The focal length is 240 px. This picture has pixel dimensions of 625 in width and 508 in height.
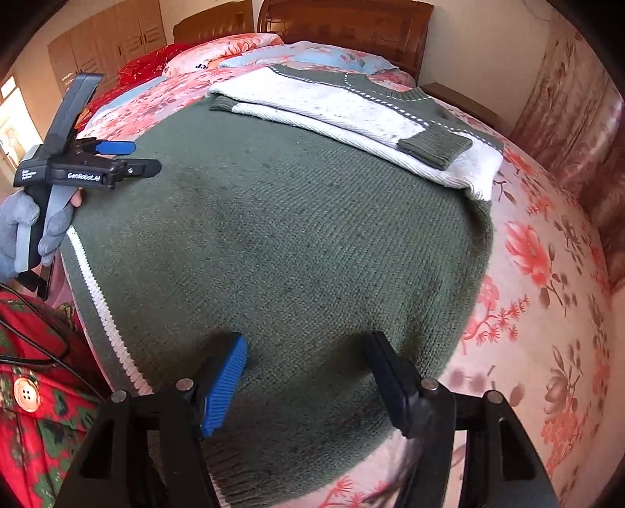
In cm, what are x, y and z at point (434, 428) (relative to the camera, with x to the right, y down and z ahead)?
(3.7, 4.5, 5.1)

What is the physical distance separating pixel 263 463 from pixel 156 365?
81 millimetres

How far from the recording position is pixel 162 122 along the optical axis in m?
0.249

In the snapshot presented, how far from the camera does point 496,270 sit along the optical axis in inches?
5.69

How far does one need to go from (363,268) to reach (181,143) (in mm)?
235

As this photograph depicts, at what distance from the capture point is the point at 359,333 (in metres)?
0.120

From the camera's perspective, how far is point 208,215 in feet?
0.515

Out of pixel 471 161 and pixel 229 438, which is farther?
pixel 471 161

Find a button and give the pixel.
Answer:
(25, 395)

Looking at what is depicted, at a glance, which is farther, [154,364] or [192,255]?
[192,255]

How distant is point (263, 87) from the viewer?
9.93 inches

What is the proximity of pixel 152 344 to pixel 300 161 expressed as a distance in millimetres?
175

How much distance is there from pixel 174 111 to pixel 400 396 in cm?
46.8

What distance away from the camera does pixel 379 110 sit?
0.713 ft

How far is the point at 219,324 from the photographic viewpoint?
0.405 ft

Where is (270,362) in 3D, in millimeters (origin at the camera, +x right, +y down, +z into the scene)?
(-19, 46, 114)

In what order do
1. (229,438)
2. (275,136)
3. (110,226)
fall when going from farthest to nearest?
(275,136)
(110,226)
(229,438)

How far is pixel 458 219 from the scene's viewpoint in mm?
154
